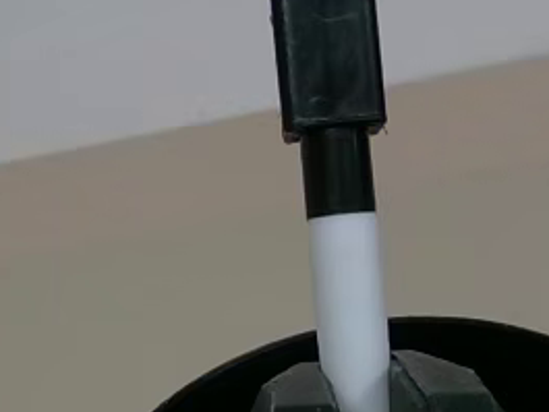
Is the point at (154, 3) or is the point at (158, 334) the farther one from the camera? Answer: The point at (154, 3).
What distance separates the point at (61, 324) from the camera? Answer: 40.1 centimeters.
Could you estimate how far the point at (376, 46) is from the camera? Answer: 10.5 centimeters.
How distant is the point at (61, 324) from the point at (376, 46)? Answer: 32.8 centimeters.
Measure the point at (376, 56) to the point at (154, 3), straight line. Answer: 56.8 centimeters.
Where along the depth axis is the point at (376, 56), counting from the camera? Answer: 10.5 centimeters.
